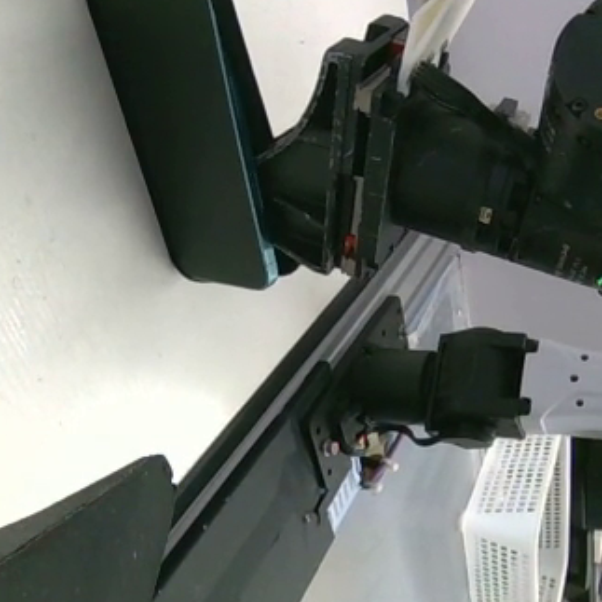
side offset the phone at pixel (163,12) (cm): left by 10
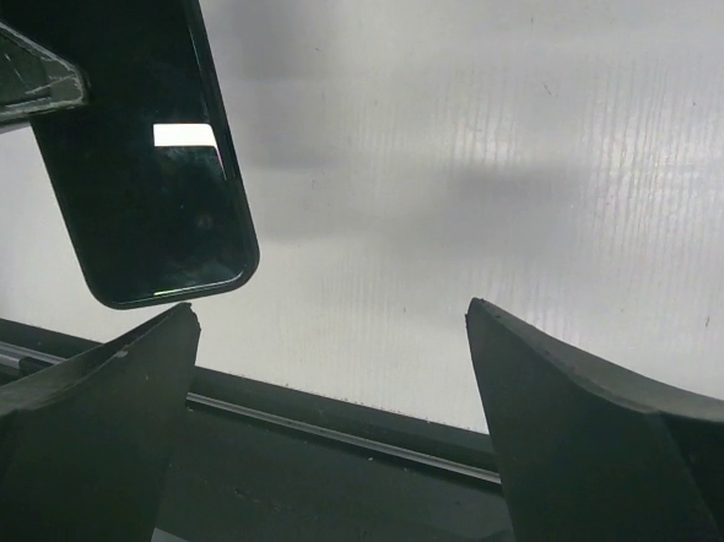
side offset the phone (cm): left by 7
